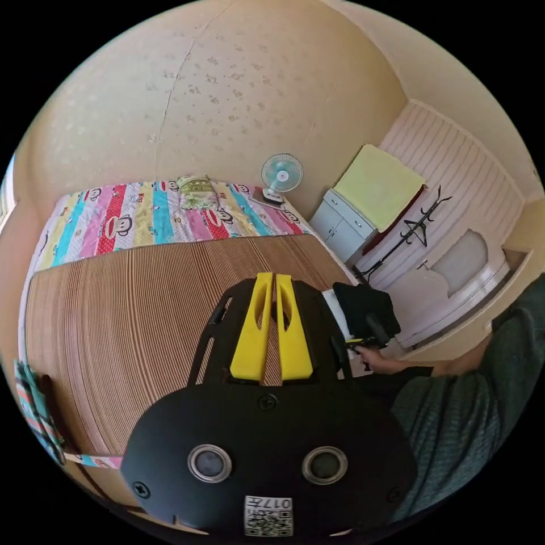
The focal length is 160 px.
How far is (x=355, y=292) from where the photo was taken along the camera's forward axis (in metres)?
0.87

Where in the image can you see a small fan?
[282, 174]

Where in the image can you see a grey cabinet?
[340,226]

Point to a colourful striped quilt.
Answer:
[142,216]

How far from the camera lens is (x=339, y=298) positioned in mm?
854

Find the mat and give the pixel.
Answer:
(142,318)

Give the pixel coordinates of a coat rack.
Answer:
(414, 226)
